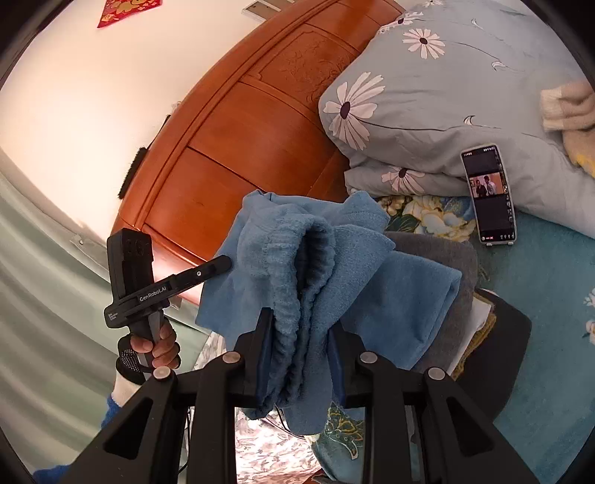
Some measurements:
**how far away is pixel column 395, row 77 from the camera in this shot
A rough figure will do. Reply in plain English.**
About 38 cm from the camera.

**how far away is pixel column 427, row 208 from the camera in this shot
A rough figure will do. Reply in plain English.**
About 42 cm from the camera.

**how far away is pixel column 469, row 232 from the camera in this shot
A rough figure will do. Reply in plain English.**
About 31 cm from the camera.

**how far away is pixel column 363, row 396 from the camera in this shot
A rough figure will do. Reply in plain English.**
About 6 cm from the camera.

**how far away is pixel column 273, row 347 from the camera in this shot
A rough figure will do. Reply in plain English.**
About 11 cm from the camera.

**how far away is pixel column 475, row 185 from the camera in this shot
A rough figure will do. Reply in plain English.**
About 26 cm from the camera.

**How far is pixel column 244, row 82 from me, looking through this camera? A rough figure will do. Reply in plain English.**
Looks like 54 cm.

